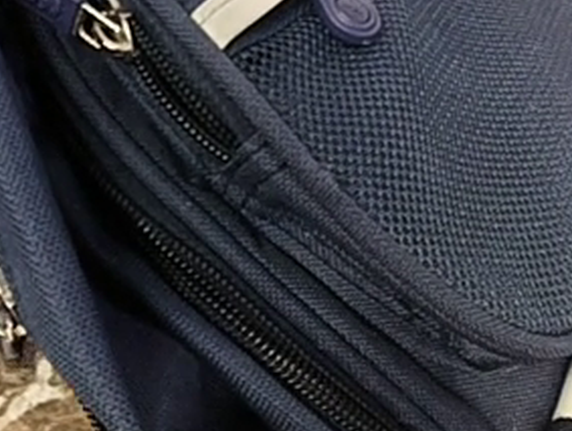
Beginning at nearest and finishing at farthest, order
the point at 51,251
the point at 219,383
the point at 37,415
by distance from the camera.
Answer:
the point at 51,251, the point at 219,383, the point at 37,415

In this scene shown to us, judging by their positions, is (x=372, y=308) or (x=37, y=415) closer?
(x=372, y=308)

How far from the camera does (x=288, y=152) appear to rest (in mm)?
121

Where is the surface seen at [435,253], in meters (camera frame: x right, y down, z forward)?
(0.028, 0.007, 0.127)

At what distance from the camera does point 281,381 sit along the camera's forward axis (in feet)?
0.402

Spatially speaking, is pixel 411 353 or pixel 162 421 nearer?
pixel 162 421

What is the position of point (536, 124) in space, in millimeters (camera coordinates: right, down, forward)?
(60, -20, 157)

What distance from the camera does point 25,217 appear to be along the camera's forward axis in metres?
0.096

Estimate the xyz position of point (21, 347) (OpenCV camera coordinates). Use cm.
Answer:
(-7.9, 4.2, 19.8)

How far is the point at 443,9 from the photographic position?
6.49 inches

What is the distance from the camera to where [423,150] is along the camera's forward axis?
0.457ft

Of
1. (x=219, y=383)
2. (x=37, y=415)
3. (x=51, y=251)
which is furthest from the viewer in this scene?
(x=37, y=415)

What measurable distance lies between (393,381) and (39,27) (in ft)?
0.318

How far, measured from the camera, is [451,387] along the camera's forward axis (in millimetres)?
129

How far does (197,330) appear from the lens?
0.123 m

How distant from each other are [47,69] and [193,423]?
0.074 meters

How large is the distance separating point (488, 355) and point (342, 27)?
7.1cm

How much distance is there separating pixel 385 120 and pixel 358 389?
5.3 cm

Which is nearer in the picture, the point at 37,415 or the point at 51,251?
the point at 51,251

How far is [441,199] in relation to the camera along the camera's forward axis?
13.5 cm

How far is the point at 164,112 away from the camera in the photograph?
12.6cm

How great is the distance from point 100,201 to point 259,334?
0.040 m

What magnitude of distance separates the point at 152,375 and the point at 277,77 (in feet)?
0.194
